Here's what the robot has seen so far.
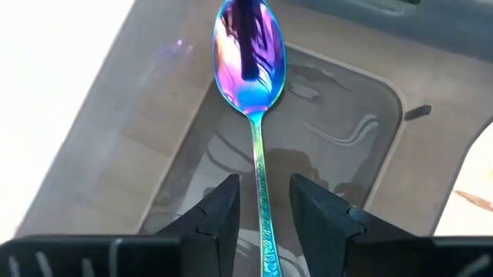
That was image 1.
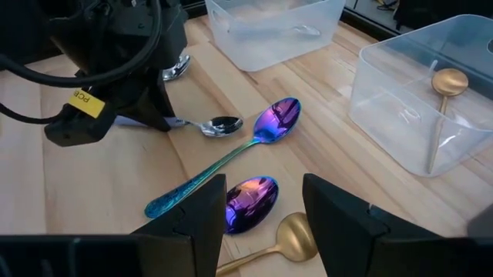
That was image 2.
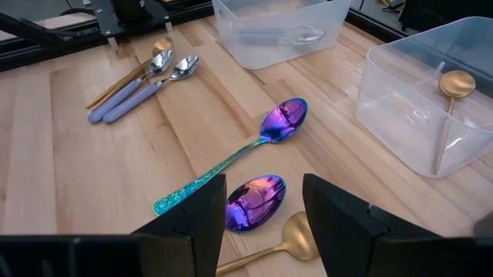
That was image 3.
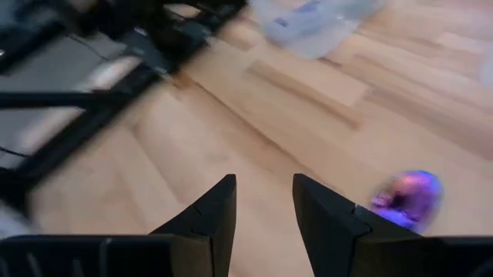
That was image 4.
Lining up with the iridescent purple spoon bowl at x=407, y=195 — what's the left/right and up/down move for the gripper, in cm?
right: 13.0 centimetres and down: 6.5 centimetres

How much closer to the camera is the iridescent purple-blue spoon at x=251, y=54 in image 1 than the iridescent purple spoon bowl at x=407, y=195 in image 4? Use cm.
8.1 centimetres

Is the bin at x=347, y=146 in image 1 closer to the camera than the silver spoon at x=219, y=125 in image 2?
yes

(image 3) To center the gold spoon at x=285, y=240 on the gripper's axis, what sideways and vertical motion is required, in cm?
right: 2.4 centimetres and down: 10.1 centimetres

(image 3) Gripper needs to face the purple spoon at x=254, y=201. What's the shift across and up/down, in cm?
left: 0.2 centimetres and down: 7.2 centimetres

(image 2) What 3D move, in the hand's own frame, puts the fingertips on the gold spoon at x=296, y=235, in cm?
right: 3.2 centimetres, down: 9.0 centimetres and forward: 6.7 centimetres

